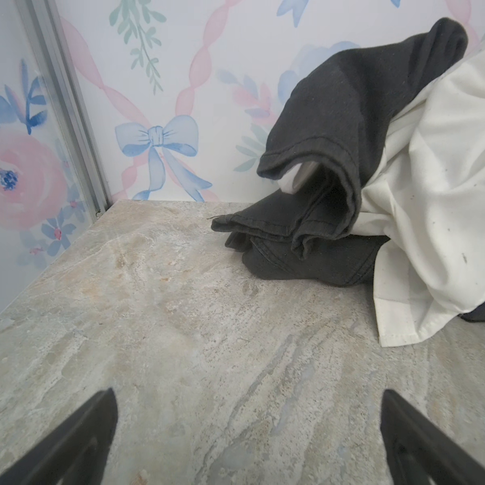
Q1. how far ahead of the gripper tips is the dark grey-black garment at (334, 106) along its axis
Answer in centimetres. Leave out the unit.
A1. 16.8

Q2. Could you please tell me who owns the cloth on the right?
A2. I'm sorry, but I can't tell from the photo who owns it.

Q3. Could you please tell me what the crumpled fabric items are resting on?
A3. They are resting on a stone-patterned surface.

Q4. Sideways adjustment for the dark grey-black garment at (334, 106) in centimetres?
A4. 6.9 to the right

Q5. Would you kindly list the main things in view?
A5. Dark fabric, cream-white fabric, a stone-patterned surface, floral walls, gripper tips

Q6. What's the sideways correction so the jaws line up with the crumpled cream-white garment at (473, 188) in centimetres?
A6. 14.4 to the right

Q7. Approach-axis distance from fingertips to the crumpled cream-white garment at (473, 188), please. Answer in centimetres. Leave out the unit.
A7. 10.4

